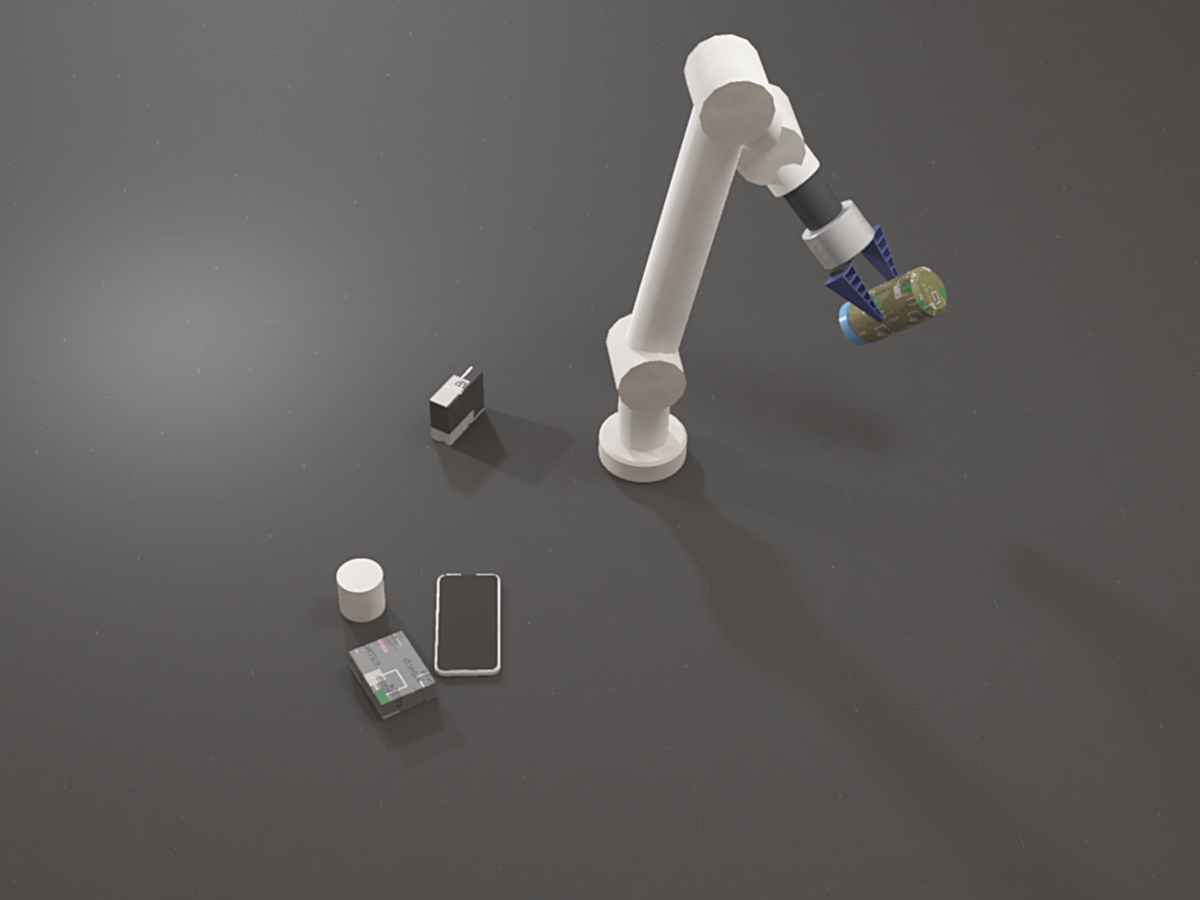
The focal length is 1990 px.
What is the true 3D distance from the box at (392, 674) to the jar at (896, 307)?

0.75 m

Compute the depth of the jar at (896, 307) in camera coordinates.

2.41 m

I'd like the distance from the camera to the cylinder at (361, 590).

2.31 m

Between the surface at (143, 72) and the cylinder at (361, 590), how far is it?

1.26 m

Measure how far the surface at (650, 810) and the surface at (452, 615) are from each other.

0.36 m

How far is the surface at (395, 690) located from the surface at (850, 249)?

0.75 m

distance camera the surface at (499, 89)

3.18 m

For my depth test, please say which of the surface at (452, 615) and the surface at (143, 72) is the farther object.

The surface at (143, 72)

